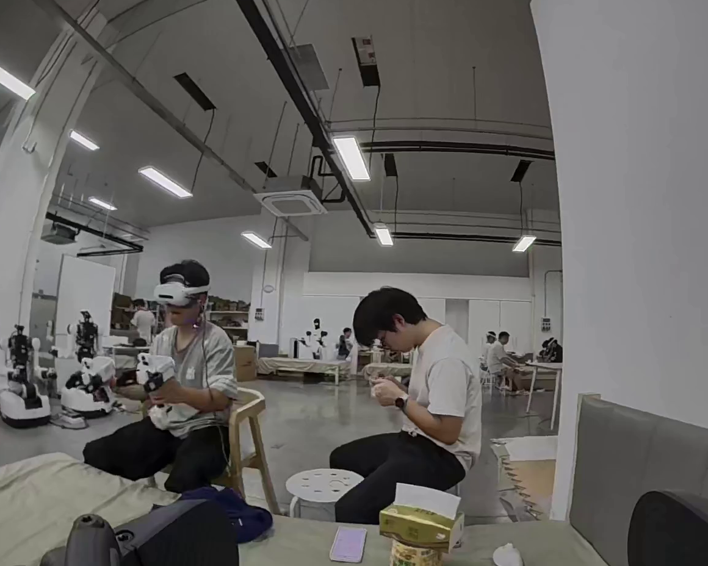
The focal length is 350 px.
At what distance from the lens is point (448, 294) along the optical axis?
859.9 centimetres

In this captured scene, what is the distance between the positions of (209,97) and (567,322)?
278.98 inches

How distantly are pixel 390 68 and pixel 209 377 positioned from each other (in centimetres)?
554.0

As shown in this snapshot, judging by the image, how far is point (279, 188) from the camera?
5695mm

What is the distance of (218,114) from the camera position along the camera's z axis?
21.248ft

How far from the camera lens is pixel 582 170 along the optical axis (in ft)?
3.443

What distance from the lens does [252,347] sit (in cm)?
785.6

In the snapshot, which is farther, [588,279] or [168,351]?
[168,351]

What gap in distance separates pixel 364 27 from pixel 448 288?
20.699ft

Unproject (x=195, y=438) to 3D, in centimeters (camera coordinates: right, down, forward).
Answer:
(-66.8, 58.7, 123.2)

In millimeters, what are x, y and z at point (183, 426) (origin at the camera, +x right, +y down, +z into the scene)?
(-735, 556, 1271)

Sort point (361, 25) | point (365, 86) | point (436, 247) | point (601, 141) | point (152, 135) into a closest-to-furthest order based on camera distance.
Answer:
point (601, 141)
point (361, 25)
point (365, 86)
point (152, 135)
point (436, 247)

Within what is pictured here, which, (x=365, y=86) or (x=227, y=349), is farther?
(x=365, y=86)

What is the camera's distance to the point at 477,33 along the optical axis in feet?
13.222

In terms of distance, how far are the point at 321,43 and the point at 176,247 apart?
25.409 feet

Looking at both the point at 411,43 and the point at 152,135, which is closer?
the point at 411,43

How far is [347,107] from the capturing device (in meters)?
6.256

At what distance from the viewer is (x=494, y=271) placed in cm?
857.3

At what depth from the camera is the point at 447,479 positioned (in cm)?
102.5

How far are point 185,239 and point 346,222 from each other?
504.9 cm

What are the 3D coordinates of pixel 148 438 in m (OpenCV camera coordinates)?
(-0.877, 0.587, 1.194)

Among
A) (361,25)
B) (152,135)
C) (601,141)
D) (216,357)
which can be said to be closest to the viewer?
(601,141)

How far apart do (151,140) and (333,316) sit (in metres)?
6.302
